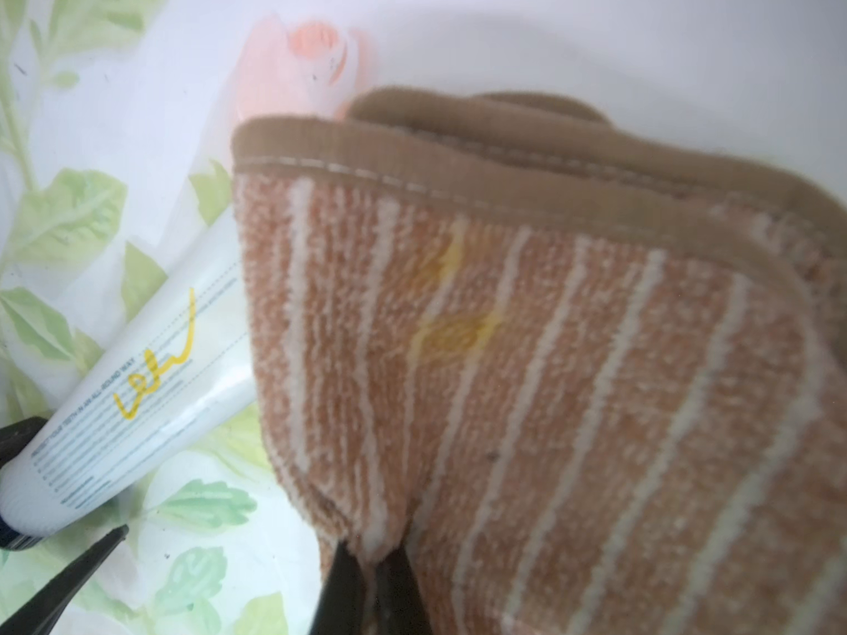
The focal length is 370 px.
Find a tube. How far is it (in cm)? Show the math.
Pixel: (168, 382)
Opposite edges: (96, 363), (189, 444)
Span in the image = sqrt((189 - 96)^2 + (444 - 363)^2) = 123 px
Real span ≈ 4.1 cm
Distance from the camera = focal length * real span / span in the image = 370 * 4.1 / 123 = 12.3 cm
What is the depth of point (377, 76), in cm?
9.5
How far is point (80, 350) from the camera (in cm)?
14.5
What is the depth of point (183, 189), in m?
0.116
